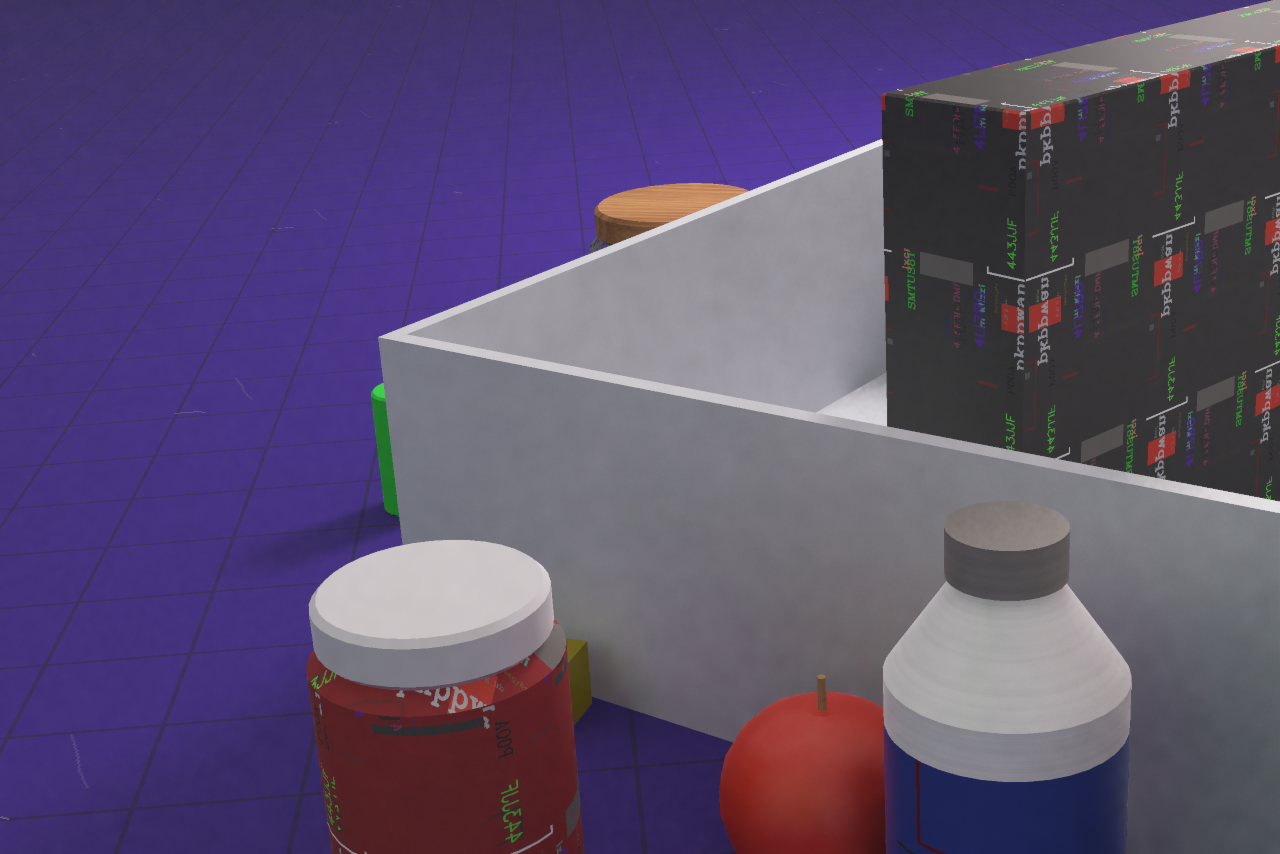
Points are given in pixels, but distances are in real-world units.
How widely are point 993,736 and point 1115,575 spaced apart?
0.298ft

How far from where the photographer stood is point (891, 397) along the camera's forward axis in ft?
1.99

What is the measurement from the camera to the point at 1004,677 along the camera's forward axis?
439 millimetres

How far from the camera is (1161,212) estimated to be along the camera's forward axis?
58.6 cm

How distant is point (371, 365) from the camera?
1019 millimetres

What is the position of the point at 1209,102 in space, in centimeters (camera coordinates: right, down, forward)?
(18.0, -10.3, 58.9)

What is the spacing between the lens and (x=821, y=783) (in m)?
0.50

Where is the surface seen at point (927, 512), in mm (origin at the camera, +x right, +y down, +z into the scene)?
(83, 25, 540)

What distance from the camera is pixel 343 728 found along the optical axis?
1.611 feet

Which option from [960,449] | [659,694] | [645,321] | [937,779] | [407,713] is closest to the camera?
[937,779]

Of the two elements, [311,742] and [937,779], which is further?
[311,742]

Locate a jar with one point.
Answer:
(443, 704)

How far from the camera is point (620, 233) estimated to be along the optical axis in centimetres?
89.5

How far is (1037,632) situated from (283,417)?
0.58 metres

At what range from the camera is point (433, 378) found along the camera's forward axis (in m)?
0.65

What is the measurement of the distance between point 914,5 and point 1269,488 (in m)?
1.56

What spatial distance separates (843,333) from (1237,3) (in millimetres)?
1293

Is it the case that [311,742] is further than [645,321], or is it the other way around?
[645,321]
